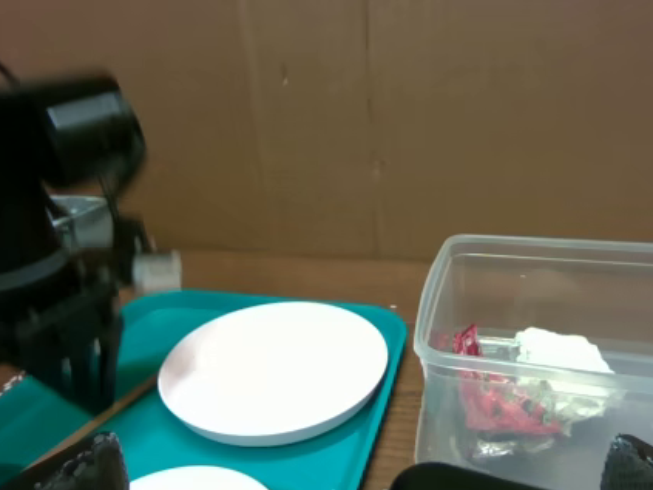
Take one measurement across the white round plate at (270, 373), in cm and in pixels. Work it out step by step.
Actual size ≈ 17.9 cm
Edges: (160, 397), (386, 352)
Apparent size = √((386 - 160)² + (397 - 352)²) = 230 px
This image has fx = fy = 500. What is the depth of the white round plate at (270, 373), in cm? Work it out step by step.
Depth = focal length × actual size / apparent size = 500 × 17.9 / 230 = 38.9 cm
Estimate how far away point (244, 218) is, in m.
0.68
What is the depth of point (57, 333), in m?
0.30
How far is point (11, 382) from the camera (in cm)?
44.1
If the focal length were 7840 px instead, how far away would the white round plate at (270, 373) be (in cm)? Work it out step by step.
Depth = focal length × actual size / apparent size = 7840 × 17.9 / 230 = 610.2 cm
